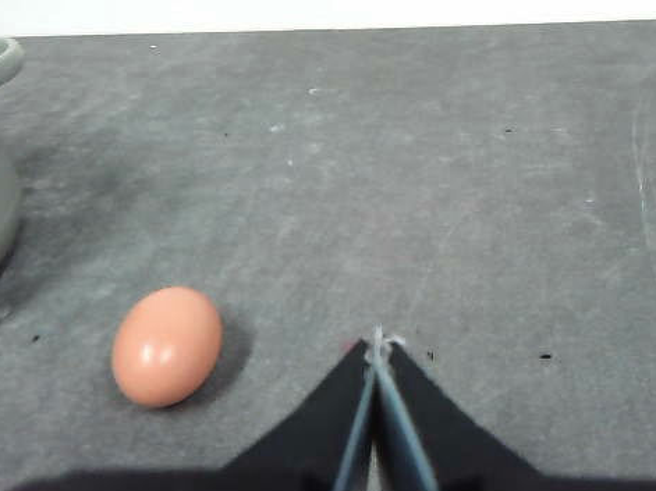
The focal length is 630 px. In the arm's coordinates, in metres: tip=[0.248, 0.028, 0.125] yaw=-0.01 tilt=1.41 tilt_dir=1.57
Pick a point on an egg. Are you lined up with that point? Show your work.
Egg: pixel (166, 347)
Going straight down, the gripper lands: below the picture
Offset right in the picture ≈ -0.091 m
Offset up in the picture ≈ 0.096 m
Picture right, in the arm's axes = (cos(yaw), sin(yaw)) = (cos(-0.01), sin(-0.01)) = (1.000, -0.010)
Picture up, in the arm's axes = (-sin(yaw), cos(yaw)) = (0.010, 1.000)
Move = offset right × picture right + offset up × picture up = -0.091 × (1.000, -0.010) + 0.096 × (0.010, 1.000) = (-0.090, 0.097) m
Target = tip + move = (0.248, 0.028) + (-0.090, 0.097) = (0.158, 0.125) m
Distance to move = √((-0.090)² + 0.097²) = 0.132 m
Lined up (within 0.02 m)? 0.132 ≥ 0.02, so no
